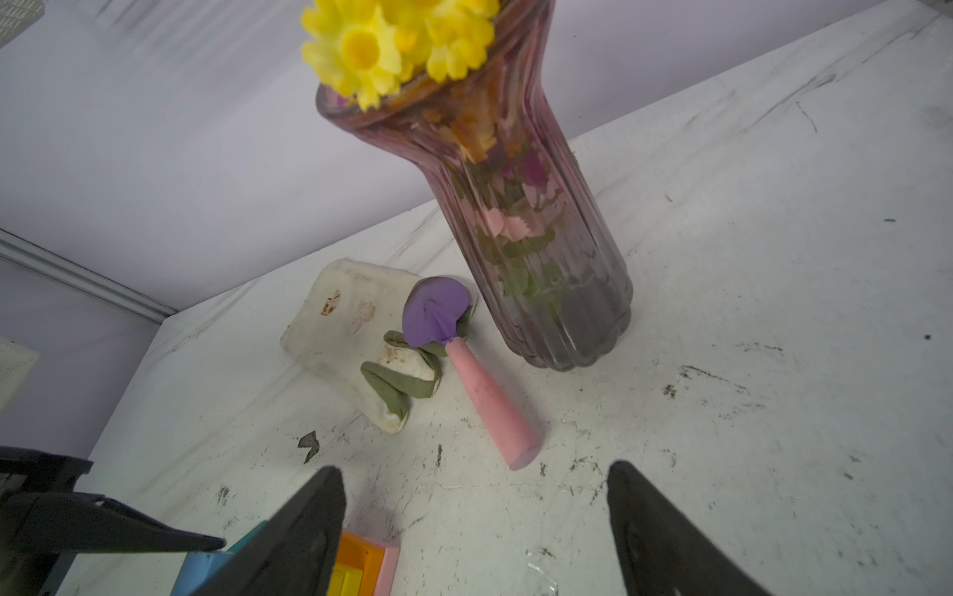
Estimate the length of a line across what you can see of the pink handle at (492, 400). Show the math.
Actual span ≈ 10.2 cm
Edge pixels: (455, 337), (529, 463)
Span in pixels = sqrt((529 - 455)^2 + (463 - 337)^2) = 146 px
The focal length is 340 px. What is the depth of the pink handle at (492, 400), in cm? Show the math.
Depth = focal length * actual span / span in pixels = 340 * 10.2 / 146 = 23.8 cm
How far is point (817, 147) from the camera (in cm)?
24.6
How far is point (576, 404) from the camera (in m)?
0.24
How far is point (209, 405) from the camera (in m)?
0.45
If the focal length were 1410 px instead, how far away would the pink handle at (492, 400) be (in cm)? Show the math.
Depth = focal length * actual span / span in pixels = 1410 * 10.2 / 146 = 98.5 cm
